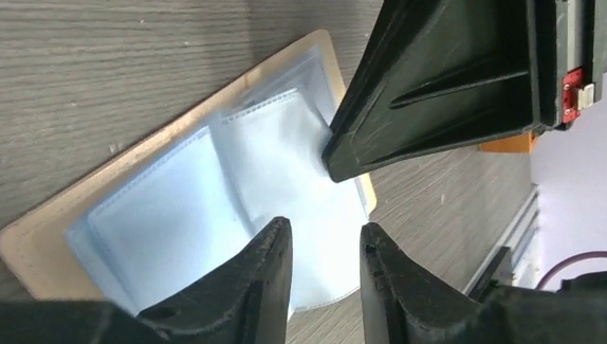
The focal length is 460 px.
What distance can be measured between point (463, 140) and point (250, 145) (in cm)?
8.2

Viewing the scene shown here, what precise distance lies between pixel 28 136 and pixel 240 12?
93mm

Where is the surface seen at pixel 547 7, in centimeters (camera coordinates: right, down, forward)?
(7.5, -5.0, 13.6)

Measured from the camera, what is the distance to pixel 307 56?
21.7cm

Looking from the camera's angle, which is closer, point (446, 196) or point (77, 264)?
point (77, 264)

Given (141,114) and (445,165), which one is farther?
(445,165)

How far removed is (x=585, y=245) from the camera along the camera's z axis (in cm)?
66.5

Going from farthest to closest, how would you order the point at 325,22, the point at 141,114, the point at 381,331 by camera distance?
the point at 325,22, the point at 141,114, the point at 381,331

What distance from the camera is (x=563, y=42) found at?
14.0 cm

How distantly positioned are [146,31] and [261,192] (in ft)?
0.240

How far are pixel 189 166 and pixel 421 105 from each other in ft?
0.279

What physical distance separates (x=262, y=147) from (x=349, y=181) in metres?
0.058

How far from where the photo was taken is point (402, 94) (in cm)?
15.9

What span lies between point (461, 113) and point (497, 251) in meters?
0.402

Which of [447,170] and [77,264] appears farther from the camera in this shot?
[447,170]

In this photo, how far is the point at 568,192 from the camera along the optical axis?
656 millimetres

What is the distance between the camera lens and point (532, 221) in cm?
67.0

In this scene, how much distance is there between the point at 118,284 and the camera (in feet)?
0.478

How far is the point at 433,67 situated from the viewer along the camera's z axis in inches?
6.14

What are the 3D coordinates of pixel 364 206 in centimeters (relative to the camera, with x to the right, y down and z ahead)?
(3.4, 1.9, 25.1)

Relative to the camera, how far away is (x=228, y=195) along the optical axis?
0.176 m

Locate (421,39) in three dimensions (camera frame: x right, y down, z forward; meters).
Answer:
(0.038, -0.042, 0.144)

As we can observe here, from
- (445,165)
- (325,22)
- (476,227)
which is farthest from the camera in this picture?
(476,227)
